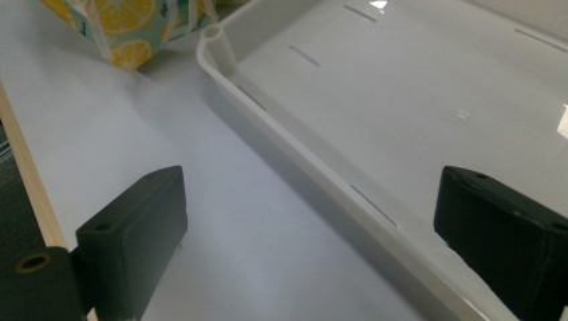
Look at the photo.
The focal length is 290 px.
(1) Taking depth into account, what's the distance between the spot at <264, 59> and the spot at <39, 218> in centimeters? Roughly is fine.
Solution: The distance is about 20 centimetres.
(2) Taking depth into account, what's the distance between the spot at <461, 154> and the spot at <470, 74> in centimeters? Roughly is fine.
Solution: The distance is about 6 centimetres.
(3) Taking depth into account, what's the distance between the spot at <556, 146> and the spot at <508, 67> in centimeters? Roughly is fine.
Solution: The distance is about 6 centimetres.
